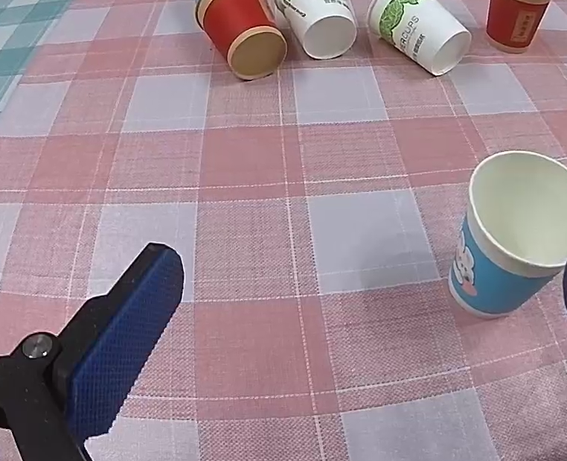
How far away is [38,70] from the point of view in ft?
1.393

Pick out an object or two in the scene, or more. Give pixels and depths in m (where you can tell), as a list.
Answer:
- blue paper cup (515, 245)
- red cup (239, 29): 0.367 m
- pink checked table (310, 170): 0.339 m

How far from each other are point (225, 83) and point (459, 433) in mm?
337

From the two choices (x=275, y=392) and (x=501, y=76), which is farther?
(x=501, y=76)

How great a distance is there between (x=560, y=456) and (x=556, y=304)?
0.345 ft

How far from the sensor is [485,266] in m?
0.215

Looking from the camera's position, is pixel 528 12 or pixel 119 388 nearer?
pixel 119 388

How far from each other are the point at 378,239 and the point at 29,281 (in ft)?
0.804

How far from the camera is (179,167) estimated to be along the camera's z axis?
343mm

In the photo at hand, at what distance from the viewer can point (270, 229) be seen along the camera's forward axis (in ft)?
1.017

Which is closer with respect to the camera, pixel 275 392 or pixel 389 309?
pixel 275 392

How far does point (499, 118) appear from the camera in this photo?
364 mm

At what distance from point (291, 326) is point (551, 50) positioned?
0.425 m

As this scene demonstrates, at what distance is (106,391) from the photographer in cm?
8.6

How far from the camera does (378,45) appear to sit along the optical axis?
17.04 inches

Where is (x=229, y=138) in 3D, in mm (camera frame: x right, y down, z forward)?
(-44, -72, 361)

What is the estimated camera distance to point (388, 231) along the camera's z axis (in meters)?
0.305

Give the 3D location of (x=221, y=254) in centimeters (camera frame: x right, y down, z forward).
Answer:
(-4.1, 1.6, 30.0)
